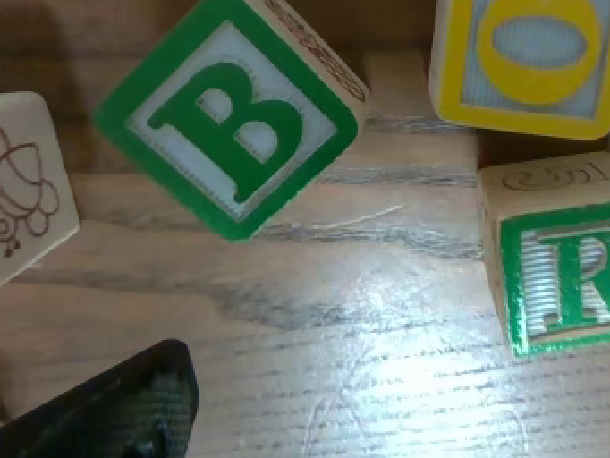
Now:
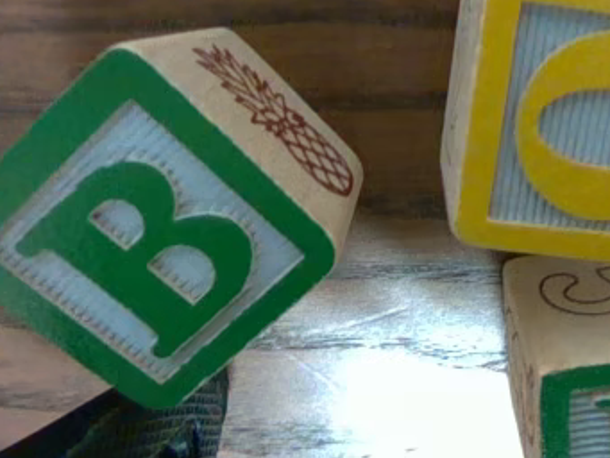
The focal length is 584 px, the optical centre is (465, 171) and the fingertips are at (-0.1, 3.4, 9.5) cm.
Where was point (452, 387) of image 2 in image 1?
[440, 271]
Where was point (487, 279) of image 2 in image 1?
[465, 184]
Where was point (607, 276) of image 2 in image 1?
[552, 171]
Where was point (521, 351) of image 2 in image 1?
[488, 218]
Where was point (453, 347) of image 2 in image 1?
[440, 239]
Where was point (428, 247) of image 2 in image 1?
[419, 158]
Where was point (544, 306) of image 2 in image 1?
[505, 189]
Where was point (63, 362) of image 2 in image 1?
[140, 249]
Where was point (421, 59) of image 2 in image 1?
[412, 14]
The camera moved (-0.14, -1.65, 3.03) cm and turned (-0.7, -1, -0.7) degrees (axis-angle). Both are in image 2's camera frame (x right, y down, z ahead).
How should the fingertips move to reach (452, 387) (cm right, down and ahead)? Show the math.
In image 1: (440, 271)
Lens distortion: small
Corrected for the turn = (440, 271) rotated by (0.7, 1, 0.7) degrees = (449, 263)
Disparity in y = 263 - 387 = -124 px
Pixels from centre = 263 - 171 = 92 px
Depth = (focal length * move down - pixels from centre * move ahead) / disparity = (584 * (-1.65) - 92 * 3.03) / (-124) = (-963.6 - 278.76) / (-124) = -1242.36 / (-124) = 10.0 cm
Right of the camera = (x - centre x) * depth / focal length = (452 - 465) * 10.0 / 584 = -0.2 cm
Down from the camera = (y - centre y) * depth / focal length = (387 - 171) * 10.0 / 584 = 3.7 cm
From the fingertips = (right, down, depth) - fingertips = (-0.2, 3.7, 10.0) - (-0.1, 3.4, 9.5) = (-0.1, 0.3, 0.5) cm
Between the fingers? yes
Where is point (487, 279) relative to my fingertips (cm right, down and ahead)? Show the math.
In image 1: (465, 184)
Lens distortion: small
Corrected for the turn = (465, 184) rotated by (0.7, 1, 0.7) degrees = (475, 177)
Disparity in y = 177 - 279 = -102 px
Pixels from centre = 177 - 171 = 6 px
Depth = (focal length * move down - pixels from centre * move ahead) / disparity = (584 * (-1.65) - 6 * 3.03) / (-102) = (-963.6 - 18.18) / (-102) = -981.78 / (-102) = 9.6 cm
Right of the camera = (x - centre x) * depth / focal length = (487 - 465) * 9.6 / 584 = 0.4 cm
Down from the camera = (y - centre y) * depth / focal length = (279 - 171) * 9.6 / 584 = 1.8 cm
From the fingertips = (right, down, depth) - fingertips = (0.4, 1.8, 9.6) - (-0.1, 3.4, 9.5) = (0.5, -1.6, 0.1) cm
Between the fingers? maybe
